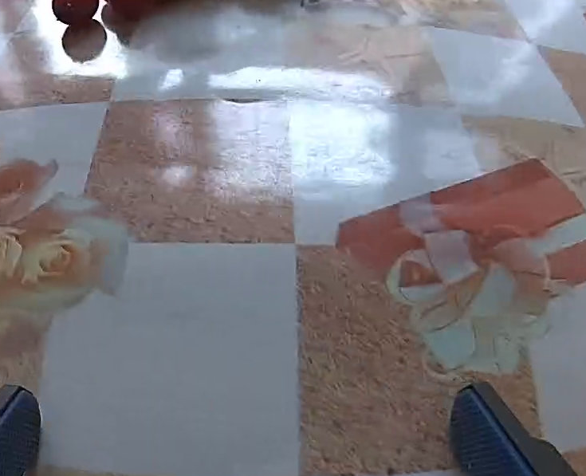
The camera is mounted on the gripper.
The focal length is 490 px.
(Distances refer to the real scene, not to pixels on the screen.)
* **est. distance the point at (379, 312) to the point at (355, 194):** 1.6 inches
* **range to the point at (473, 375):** 4.8 inches
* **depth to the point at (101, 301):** 4.9 inches
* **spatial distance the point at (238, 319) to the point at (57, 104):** 4.5 inches
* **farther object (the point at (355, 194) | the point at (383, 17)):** the point at (383, 17)
